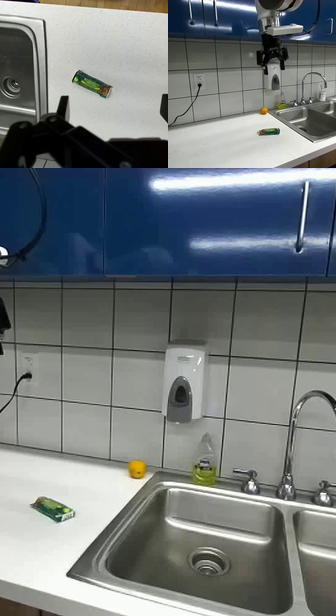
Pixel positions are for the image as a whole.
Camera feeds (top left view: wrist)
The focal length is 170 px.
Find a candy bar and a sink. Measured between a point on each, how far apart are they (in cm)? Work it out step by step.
Candy bar: at (92, 84), depth ≈ 55.0 cm
Sink: at (41, 70), depth ≈ 58.3 cm
Gap across the image ≈ 18.0 cm
Depth gap = 58.3 - 55.0 = 3.3 cm
Total distance = √(gap across the image² + depth gap²) = √(18.0² + 3.3²) = 18.3 cm
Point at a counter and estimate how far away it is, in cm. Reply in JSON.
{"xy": [142, 58], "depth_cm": 51.7}
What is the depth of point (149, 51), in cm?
50.5
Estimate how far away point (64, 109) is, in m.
0.132
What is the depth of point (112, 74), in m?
0.551
